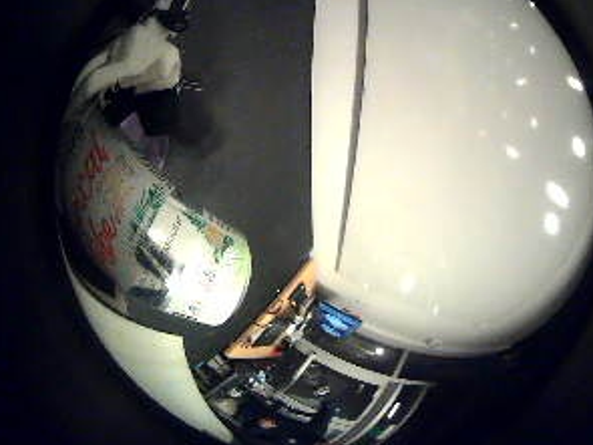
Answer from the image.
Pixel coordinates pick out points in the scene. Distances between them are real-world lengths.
the spot at x=260, y=143 to the spot at x=250, y=226 straight line - 21.5 centimeters.
the spot at x=451, y=103 depth (from camera) - 15.2 centimeters.
d(the spot at x=240, y=113, the spot at x=451, y=103) - 49.0 centimeters.
straight-line distance the spot at x=195, y=127 to the spot at x=461, y=156 - 60.3 centimeters.
depth reading for the spot at x=461, y=156 - 21.2 centimeters.
the spot at x=248, y=69 distance from viewpoint - 20.2 centimeters.
farther from lens, the spot at x=250, y=226 or the spot at x=240, y=113 - The spot at x=250, y=226.
